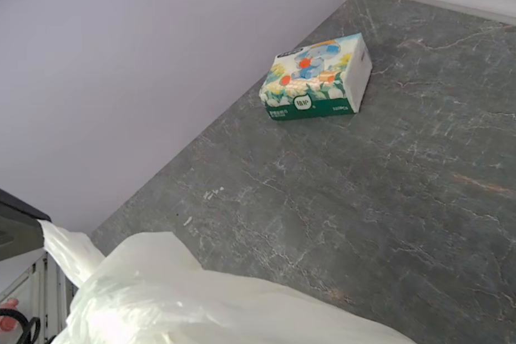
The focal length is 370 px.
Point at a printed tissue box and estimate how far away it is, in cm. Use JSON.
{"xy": [319, 76], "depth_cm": 49.9}
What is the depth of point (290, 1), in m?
0.68
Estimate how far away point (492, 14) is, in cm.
48.4
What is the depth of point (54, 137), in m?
0.61
